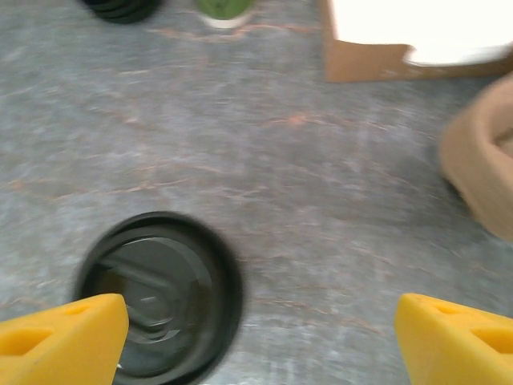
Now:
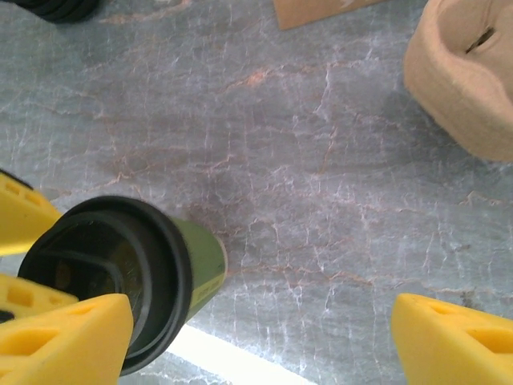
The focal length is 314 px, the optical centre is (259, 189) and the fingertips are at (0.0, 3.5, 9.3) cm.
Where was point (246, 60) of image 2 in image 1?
[289, 101]
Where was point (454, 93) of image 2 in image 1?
[491, 180]
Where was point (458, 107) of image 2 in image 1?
[494, 192]
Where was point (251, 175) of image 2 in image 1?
[278, 210]
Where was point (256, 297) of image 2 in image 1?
[267, 330]
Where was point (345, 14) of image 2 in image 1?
[385, 82]
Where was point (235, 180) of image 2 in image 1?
[262, 211]
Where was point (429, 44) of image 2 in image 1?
[476, 134]
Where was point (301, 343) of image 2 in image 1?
[304, 382]
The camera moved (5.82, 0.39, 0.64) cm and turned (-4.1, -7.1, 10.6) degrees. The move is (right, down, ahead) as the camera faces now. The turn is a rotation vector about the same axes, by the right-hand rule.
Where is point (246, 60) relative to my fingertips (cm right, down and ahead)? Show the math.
In image 1: (289, 101)
Lens distortion: small
With the camera's turn undone = (289, 101) rotated by (4.1, 7.1, -10.6) degrees = (310, 67)
Parallax in x = 310 - 246 = 64 px
Pixels from centre = 310 - 259 = 51 px
Depth = (focal length × move right - pixels from centre × move ahead) / parallax = (314 × 5.82 - 51 × 0.64) / 64 = (1827.48 - 32.64) / 64 = 1794.84 / 64 = 28.0 cm
Right of the camera = (x - centre x) × depth / focal length = (246 - 259) × 28.0 / 314 = -1.2 cm
Down from the camera = (y - centre y) × depth / focal length = (60 - 189) × 28.0 / 314 = -11.5 cm
From the fingertips = (right, down, depth) - fingertips = (-1.2, -11.5, 28.0) - (0.0, 3.5, 9.3) = (-1.2, -15.0, 18.7) cm
Is that point where the fingertips would close? no
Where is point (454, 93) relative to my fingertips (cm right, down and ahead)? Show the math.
In image 1: (491, 180)
Lens distortion: small
With the camera's turn undone = (491, 180) rotated by (4.1, 7.1, -10.6) degrees = (552, 104)
Parallax in x = 552 - 454 = 98 px
Pixels from centre = 552 - 259 = 293 px
Depth = (focal length × move right - pixels from centre × move ahead) / parallax = (314 × 5.82 - 293 × 0.64) / 98 = (1827.48 - 187.52) / 98 = 1639.96 / 98 = 16.7 cm
Right of the camera ≈ 10.5 cm
Down from the camera ≈ -5.2 cm
From the fingertips = (right, down, depth) - fingertips = (10.5, -5.2, 16.7) - (0.0, 3.5, 9.3) = (10.5, -8.7, 7.4) cm
Is that point where the fingertips would close? no
